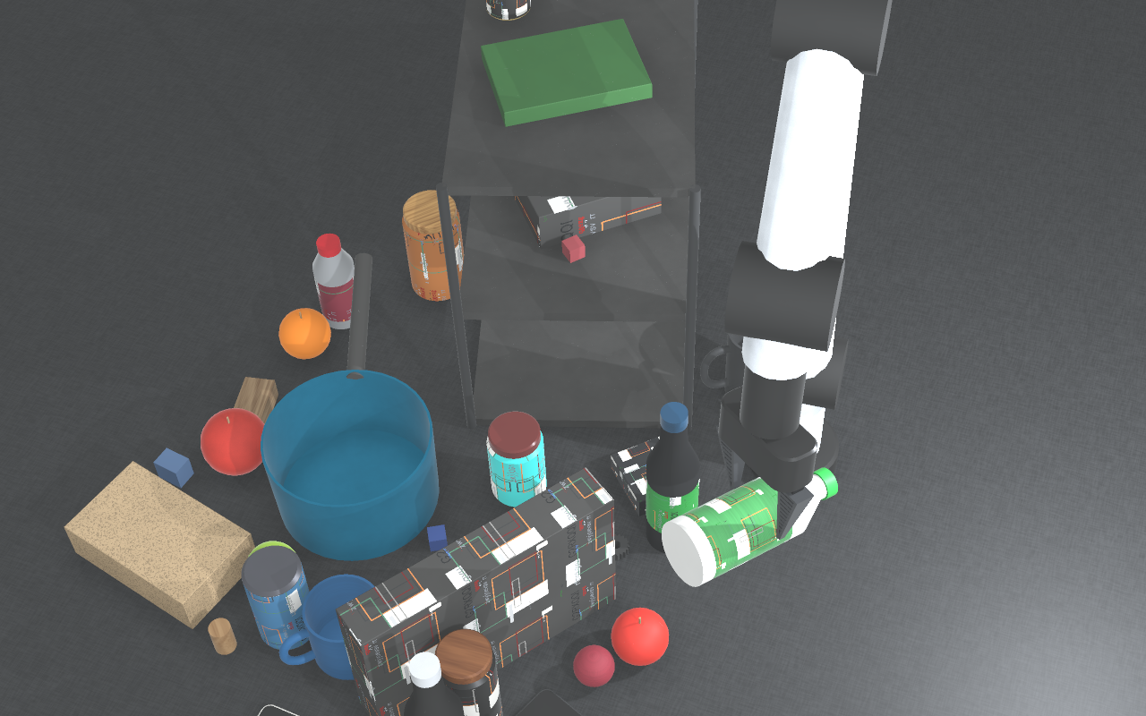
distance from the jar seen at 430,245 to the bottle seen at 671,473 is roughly 0.5 metres
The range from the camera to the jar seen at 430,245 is 2.1 metres.
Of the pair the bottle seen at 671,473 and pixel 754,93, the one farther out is pixel 754,93.
